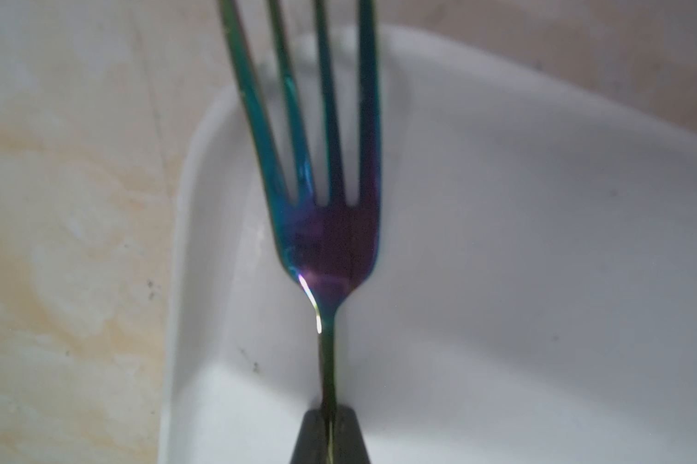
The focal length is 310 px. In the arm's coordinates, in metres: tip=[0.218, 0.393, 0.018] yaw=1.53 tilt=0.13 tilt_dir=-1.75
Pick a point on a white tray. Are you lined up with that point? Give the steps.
White tray: pixel (558, 328)
Going straight down, the gripper lands at: (351, 407)
Error right in the picture ~ 0.046 m
Error up in the picture ~ 0.038 m
Picture right, in the arm's axes = (cos(yaw), sin(yaw)) = (cos(1.53), sin(1.53)) = (0.041, 0.999)
Picture up, in the arm's axes = (-sin(yaw), cos(yaw)) = (-0.999, 0.041)
Move = error right * picture right + error up * picture up = 0.046 * (0.041, 0.999) + 0.038 * (-0.999, 0.041) = (-0.036, 0.048) m
Target = tip + move = (0.218, 0.393) + (-0.036, 0.048) = (0.182, 0.441) m
Distance to move = sqrt((-0.036)**2 + 0.048**2) = 0.060 m
Lined up (within 0.02 m)? 0.060 >= 0.02, so no
